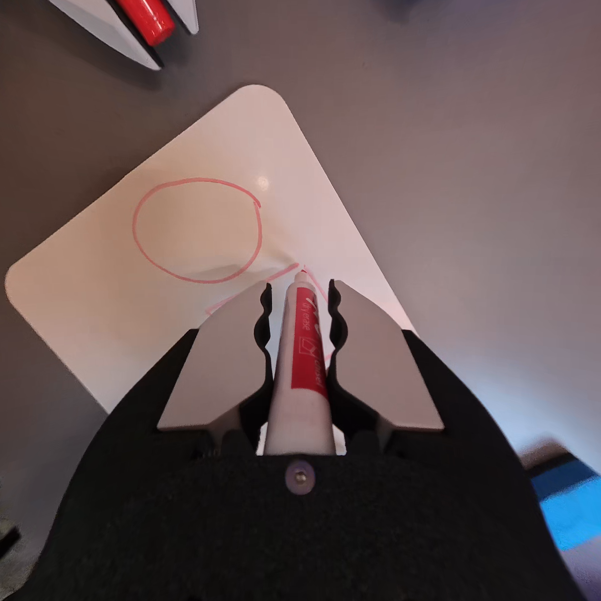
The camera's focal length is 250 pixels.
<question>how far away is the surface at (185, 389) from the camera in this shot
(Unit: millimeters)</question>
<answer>approximately 72 mm</answer>
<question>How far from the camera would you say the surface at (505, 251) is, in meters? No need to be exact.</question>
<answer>approximately 0.17 m</answer>
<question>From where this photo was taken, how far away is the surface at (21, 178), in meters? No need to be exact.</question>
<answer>approximately 0.16 m</answer>
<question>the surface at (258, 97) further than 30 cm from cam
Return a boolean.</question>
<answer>false</answer>
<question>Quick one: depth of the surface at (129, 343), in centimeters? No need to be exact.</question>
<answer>approximately 19 cm</answer>
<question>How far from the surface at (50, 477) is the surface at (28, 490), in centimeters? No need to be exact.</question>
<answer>approximately 3 cm</answer>
